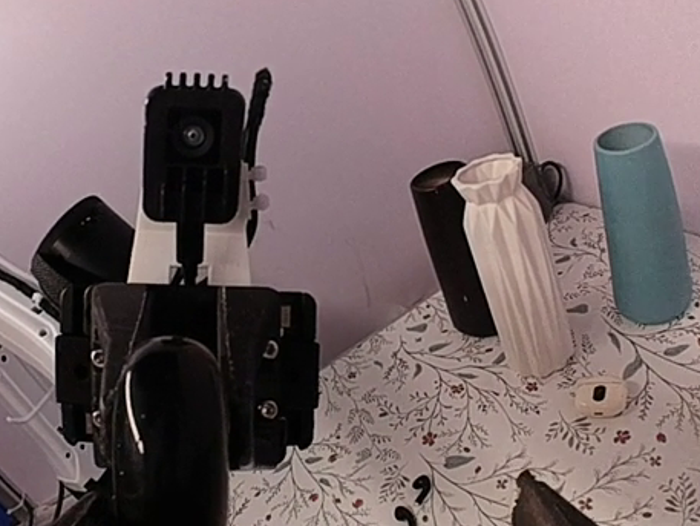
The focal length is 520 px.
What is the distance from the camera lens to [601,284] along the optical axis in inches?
24.96

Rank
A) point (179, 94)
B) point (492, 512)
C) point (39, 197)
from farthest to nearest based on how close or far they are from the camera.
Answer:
point (39, 197), point (492, 512), point (179, 94)

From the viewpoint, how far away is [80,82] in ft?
1.899

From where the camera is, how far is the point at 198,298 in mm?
179

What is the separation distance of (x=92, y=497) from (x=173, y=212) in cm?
11.4

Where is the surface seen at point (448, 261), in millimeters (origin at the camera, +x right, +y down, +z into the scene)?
(115, -2, 609)

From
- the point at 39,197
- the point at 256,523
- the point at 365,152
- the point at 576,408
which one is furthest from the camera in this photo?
the point at 365,152

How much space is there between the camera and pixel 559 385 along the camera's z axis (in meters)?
0.531

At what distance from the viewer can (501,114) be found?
2.769ft

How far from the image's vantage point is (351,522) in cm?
49.0

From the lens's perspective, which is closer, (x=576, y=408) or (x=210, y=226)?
(x=210, y=226)

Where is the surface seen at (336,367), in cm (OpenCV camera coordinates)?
(-1.9, 14.9, 74.0)

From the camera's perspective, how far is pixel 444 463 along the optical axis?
509 millimetres

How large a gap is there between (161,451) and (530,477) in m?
0.452

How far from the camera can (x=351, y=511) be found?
0.502 m

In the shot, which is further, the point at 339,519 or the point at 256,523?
the point at 256,523

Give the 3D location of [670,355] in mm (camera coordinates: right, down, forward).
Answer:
(345, 99, 486)

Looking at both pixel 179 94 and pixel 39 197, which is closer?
pixel 179 94

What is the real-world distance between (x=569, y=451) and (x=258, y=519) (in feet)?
1.123

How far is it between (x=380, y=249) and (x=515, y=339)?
32.5 cm

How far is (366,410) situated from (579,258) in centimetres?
36.5

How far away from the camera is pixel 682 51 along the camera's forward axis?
1.624 feet

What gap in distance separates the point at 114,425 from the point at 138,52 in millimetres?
635
